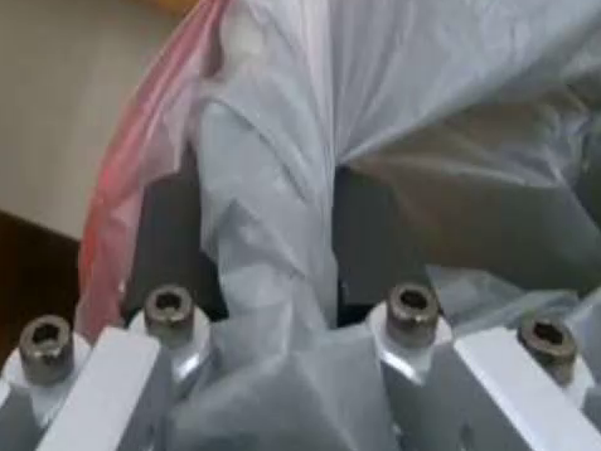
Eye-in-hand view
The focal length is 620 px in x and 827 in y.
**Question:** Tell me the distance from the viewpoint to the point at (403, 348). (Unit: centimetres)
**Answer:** 10.1 cm or so.

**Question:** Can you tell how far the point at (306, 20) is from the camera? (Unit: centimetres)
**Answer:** The point at (306, 20) sits about 13.2 cm away.

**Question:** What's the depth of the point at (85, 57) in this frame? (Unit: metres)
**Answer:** Around 0.398 m.

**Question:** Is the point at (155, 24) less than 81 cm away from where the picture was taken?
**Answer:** yes

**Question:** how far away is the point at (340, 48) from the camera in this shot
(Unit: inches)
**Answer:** Roughly 5.5 in.

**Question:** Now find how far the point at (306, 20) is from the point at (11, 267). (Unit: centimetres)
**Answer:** Approximately 60.0 cm.

